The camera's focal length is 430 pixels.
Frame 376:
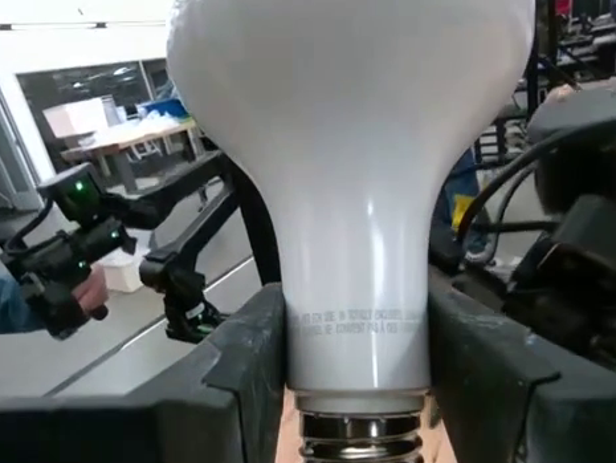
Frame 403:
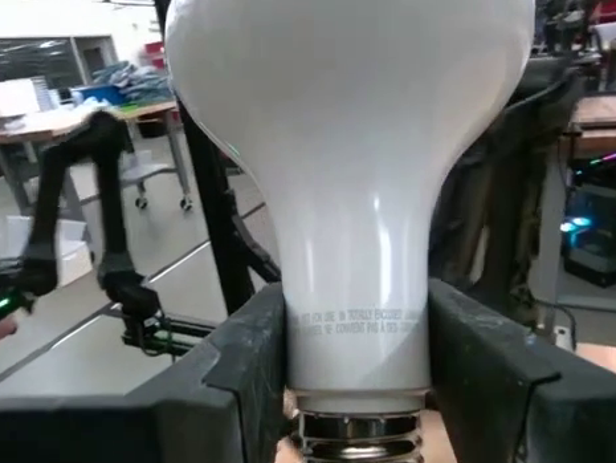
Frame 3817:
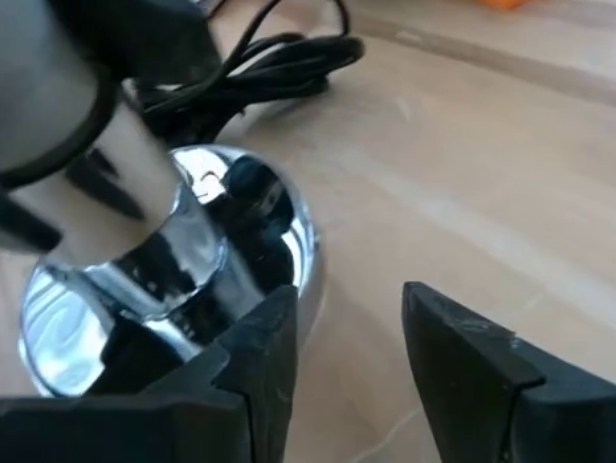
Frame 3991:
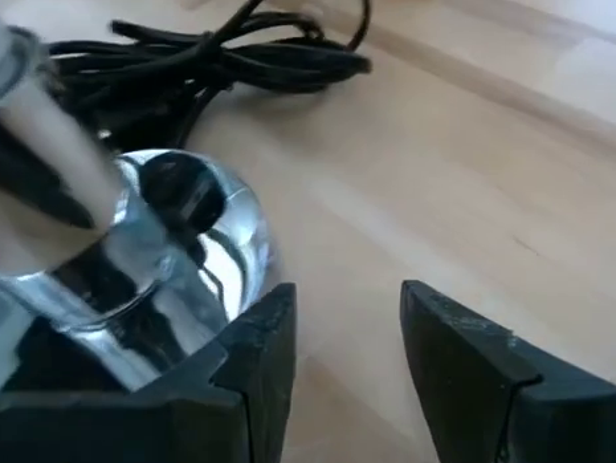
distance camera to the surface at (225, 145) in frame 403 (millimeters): 101
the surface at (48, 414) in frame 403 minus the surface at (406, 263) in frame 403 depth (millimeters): -56
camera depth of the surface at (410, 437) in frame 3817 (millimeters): 107
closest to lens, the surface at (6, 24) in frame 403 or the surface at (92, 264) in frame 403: surface at (92, 264) in frame 403
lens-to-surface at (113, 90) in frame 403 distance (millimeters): 3775
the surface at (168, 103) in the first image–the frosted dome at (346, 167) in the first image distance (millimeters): 4056
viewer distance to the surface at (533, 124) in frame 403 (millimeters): 390
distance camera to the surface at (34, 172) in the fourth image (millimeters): 79
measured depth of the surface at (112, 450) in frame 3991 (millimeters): 36
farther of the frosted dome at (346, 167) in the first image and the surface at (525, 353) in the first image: frosted dome at (346, 167) in the first image
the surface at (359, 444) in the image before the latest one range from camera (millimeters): 110
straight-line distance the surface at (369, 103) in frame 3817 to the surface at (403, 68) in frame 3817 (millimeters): 26
